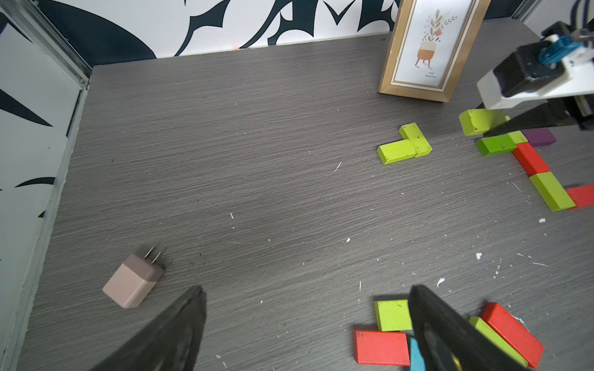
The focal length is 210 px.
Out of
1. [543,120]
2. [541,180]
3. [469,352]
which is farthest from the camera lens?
[541,180]

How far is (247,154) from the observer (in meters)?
0.366

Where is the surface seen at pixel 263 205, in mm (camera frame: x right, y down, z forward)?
(-51, 28, 328)

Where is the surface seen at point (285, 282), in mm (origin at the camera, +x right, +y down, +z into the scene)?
(-15, 119, 283)

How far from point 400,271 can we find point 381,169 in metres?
0.151

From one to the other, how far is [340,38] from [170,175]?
19.44 inches

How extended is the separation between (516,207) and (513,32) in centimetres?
52.7

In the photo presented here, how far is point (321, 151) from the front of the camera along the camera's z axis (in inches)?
14.56

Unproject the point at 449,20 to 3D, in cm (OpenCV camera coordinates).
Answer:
(26.3, -26.7, 34.7)

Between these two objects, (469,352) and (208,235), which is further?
(208,235)

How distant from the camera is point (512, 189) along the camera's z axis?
343 mm

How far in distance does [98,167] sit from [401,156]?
0.500 meters

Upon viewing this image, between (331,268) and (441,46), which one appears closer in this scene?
(331,268)

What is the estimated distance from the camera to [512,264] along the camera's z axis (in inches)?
11.54

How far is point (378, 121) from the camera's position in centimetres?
40.1

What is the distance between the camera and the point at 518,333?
248 mm

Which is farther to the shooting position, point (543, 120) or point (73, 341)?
point (73, 341)

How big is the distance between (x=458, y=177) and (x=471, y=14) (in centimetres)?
25.9

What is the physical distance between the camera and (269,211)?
1.061 ft

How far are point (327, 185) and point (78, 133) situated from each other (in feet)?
1.464

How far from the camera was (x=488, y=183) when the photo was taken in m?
0.347

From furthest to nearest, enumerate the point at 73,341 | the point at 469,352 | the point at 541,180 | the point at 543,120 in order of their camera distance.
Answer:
the point at 541,180 → the point at 73,341 → the point at 543,120 → the point at 469,352

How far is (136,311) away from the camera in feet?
0.884
